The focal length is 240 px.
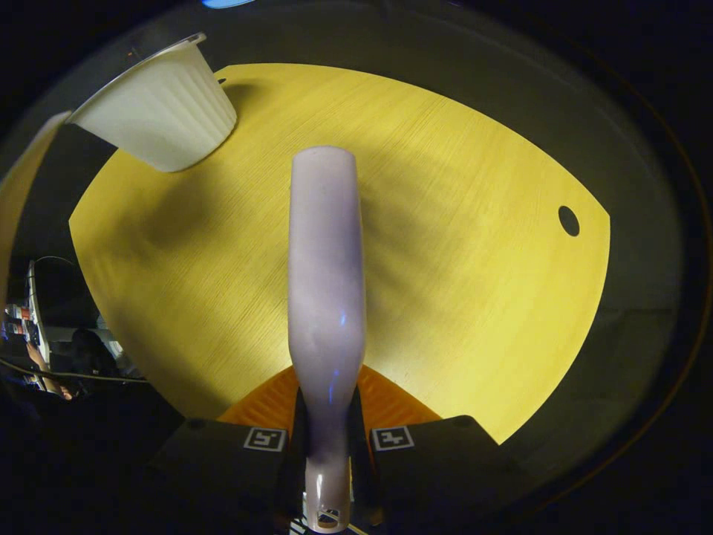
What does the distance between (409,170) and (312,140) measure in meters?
0.10

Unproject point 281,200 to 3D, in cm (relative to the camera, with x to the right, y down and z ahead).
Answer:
(-6.7, -7.1, 20.3)

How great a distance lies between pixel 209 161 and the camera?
20.5cm

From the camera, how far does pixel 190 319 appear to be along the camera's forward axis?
19.1cm

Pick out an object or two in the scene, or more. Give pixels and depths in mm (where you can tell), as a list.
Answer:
- bare desktop [454,297]: 200 mm
- grey broom [326,282]
- bin [161,111]

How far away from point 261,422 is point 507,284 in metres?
0.23

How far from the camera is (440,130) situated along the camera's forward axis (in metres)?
0.21

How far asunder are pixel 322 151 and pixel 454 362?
8.54 inches

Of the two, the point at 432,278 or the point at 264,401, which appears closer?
the point at 264,401

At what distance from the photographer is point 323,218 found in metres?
0.10

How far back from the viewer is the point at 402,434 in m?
0.06

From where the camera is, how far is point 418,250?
0.666ft

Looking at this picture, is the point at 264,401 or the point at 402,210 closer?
the point at 264,401

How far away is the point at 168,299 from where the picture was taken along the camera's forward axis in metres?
0.19

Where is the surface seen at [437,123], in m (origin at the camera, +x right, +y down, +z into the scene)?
(0.101, -0.186, 0.216)

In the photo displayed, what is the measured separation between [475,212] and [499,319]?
118 mm

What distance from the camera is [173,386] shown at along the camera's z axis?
184mm

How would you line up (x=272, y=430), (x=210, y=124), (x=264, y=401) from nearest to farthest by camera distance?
(x=272, y=430), (x=264, y=401), (x=210, y=124)
